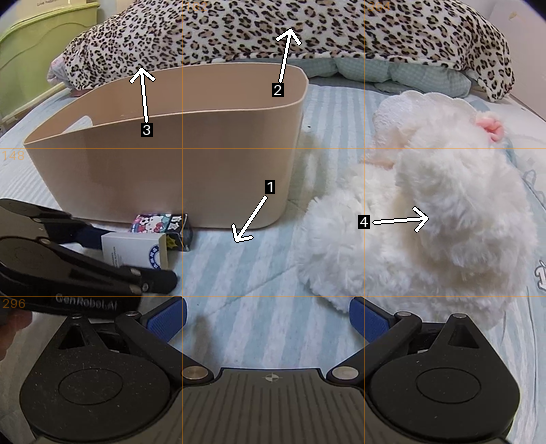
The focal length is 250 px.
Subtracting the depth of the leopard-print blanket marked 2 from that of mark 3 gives 112 mm.
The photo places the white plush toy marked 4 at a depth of 97 mm.
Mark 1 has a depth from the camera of 216 mm.
